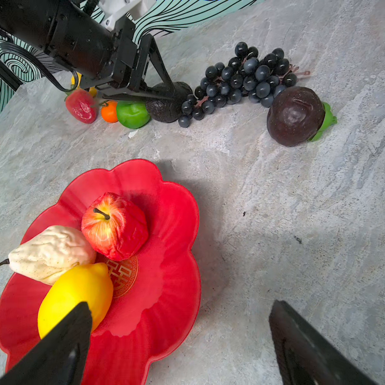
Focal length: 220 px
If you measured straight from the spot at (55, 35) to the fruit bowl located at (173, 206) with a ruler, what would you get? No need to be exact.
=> Around 20 centimetres.
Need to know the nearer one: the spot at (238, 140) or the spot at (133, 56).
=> That would be the spot at (133, 56).
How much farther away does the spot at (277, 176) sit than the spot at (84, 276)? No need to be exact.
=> 5 centimetres, approximately.
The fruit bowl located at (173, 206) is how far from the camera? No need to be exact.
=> Its depth is about 25 centimetres.
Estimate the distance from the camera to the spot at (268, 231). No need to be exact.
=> It's roughly 24 centimetres from the lens.
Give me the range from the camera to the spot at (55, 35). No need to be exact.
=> Roughly 21 centimetres from the viewpoint.
